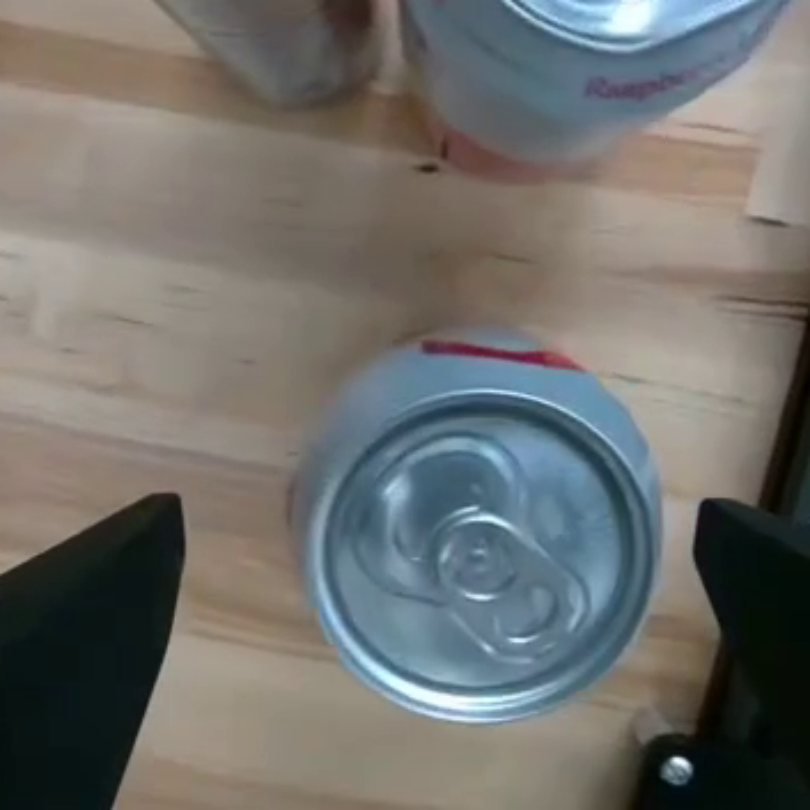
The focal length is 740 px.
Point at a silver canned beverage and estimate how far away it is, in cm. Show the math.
Pixel: (478, 485)
Opposite edges: (305, 561), (660, 490)
Size in pixels = √((660 - 305)² + (561 - 490)²) = 362 px
Actual size ≈ 5.6 cm
Distance from the camera = focal length × actual size / size in pixels = 740 × 5.6 / 362 = 11.4 cm
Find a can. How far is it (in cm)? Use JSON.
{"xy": [290, 33], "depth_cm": 15.9}
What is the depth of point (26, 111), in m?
0.222
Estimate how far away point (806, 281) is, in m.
0.223
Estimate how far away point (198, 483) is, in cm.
24.2
